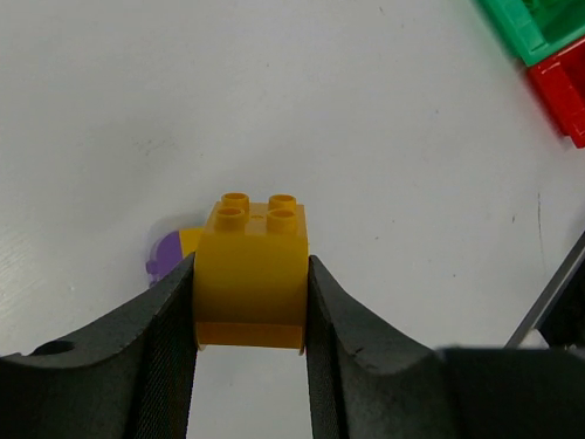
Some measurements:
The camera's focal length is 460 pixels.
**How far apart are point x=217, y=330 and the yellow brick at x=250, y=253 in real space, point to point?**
2.3 cm

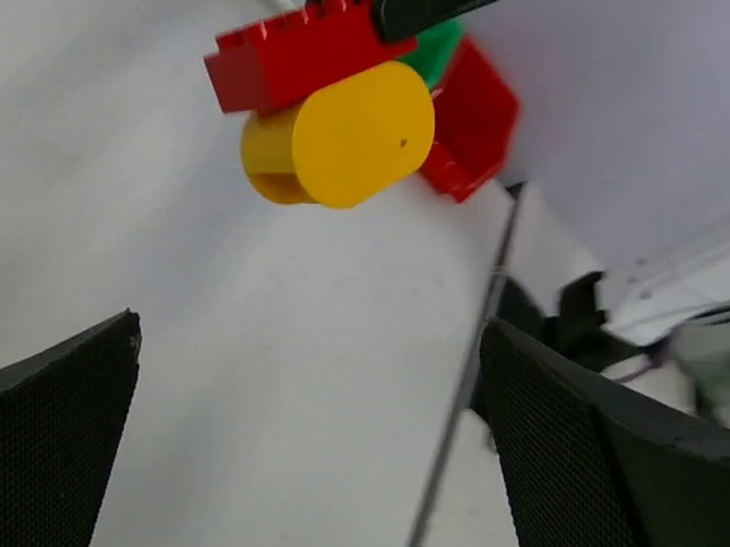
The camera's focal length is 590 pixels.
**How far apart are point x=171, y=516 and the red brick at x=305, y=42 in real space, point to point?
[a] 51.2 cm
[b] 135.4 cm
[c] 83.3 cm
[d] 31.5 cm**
d

